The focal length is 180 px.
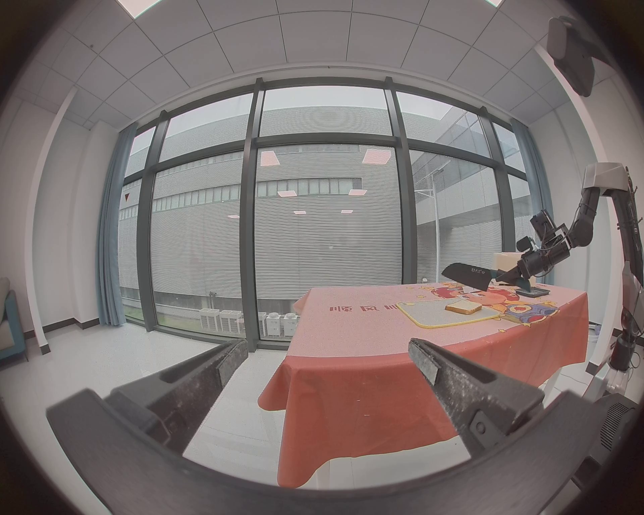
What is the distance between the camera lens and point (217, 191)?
1569 millimetres

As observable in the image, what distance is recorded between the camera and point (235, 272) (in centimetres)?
159.2

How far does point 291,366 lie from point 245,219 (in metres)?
1.46

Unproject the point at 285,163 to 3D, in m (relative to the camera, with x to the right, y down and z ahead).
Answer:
(-0.350, -0.919, 1.573)

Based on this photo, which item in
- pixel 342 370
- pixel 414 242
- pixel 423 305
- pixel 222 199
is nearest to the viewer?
pixel 342 370

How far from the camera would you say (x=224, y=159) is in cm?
154.5

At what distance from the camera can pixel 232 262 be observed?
1590 millimetres

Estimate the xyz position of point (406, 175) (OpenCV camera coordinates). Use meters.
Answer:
(0.784, -0.750, 1.419)

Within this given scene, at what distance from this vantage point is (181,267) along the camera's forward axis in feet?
5.29

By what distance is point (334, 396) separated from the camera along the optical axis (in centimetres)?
22.6

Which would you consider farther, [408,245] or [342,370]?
[408,245]

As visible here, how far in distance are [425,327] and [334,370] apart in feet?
0.78

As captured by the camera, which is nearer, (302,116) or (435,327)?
(435,327)

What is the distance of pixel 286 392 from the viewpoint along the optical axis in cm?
24.9

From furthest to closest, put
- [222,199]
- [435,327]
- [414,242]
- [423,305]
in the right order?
1. [222,199]
2. [414,242]
3. [423,305]
4. [435,327]

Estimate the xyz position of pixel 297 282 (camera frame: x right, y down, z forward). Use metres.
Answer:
(-0.217, 0.238, 1.611)

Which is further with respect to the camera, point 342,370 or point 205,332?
point 205,332

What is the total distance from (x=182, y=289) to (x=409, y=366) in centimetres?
219.4

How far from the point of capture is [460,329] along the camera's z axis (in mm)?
304

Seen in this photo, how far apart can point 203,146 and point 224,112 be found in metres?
0.50

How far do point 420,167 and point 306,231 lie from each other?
1330 millimetres

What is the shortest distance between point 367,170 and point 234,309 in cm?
190.7

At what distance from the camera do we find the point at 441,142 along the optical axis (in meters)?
1.49
